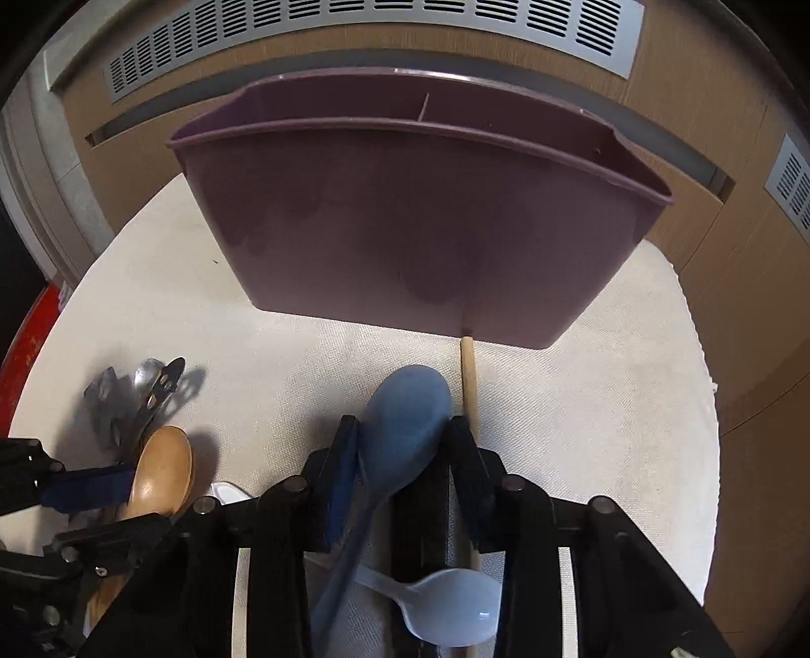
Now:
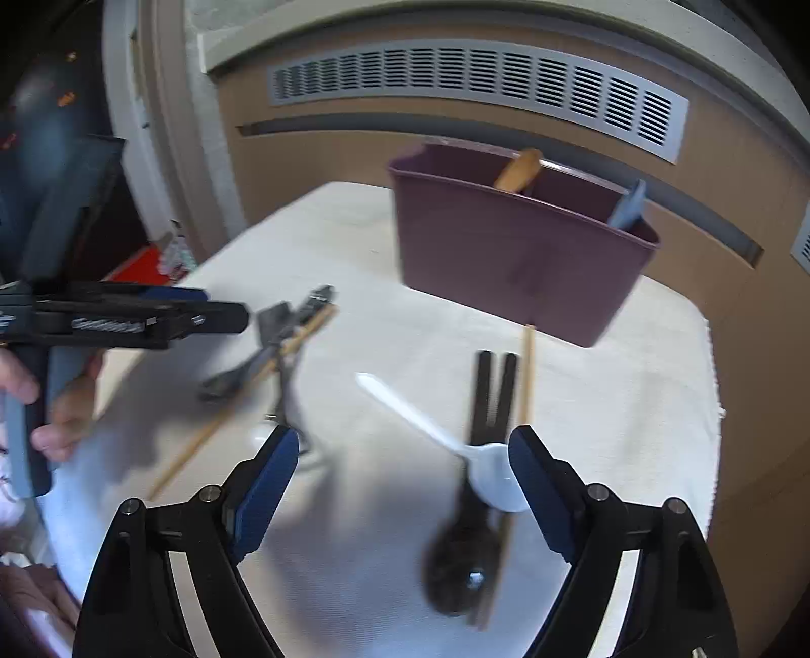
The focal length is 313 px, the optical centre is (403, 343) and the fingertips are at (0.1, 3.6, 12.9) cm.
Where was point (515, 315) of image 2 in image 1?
[436, 320]
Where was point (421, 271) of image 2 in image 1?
[272, 286]
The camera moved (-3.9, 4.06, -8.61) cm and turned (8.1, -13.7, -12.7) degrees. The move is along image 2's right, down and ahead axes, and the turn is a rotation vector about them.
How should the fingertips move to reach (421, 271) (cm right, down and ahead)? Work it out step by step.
In image 1: (272, 286)
Lens distortion: too large to triangulate
Depth by eye ≈ 24.0 cm
Right of the camera ≈ 1.5 cm
Down from the camera ≈ -5.7 cm
From the fingertips = (right, down, depth) - fingertips = (1.5, -5.7, 24.0) - (0.1, 3.6, 12.9) = (1.4, -9.3, 11.1) cm
Between the fingers? no
